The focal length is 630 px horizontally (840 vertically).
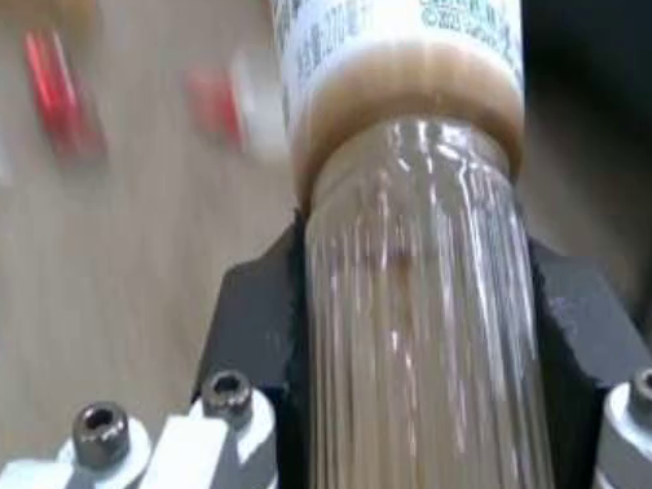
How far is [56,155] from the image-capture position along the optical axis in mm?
588

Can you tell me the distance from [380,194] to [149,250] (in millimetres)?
462

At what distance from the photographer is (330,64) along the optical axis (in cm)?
12.2

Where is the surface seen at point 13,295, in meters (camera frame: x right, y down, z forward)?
(-0.227, 0.028, 0.463)

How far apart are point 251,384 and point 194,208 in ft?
1.713

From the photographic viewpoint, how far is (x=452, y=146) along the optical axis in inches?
4.41

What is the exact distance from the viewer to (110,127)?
0.646 metres

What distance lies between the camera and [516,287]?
10.5 centimetres

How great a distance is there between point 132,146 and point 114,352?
0.227 meters

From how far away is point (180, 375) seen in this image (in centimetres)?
46.2

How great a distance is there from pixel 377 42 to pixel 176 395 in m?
0.367

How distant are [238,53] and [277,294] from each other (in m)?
0.766

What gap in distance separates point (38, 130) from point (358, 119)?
1.844 ft

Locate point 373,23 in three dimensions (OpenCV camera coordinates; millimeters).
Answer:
(9, -31, 119)

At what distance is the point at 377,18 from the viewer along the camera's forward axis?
11.9 cm

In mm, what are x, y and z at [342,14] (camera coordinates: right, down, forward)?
(3, -33, 121)

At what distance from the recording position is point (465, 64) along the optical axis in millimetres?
116

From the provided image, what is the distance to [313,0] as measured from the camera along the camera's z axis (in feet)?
0.412
